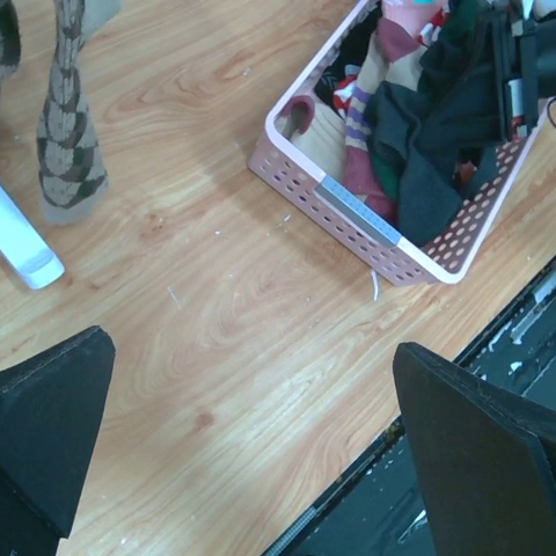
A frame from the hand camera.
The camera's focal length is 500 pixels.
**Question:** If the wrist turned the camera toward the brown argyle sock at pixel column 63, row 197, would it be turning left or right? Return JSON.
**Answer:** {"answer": "left"}

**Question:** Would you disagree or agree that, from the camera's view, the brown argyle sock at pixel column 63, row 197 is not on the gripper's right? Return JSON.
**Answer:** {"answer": "agree"}

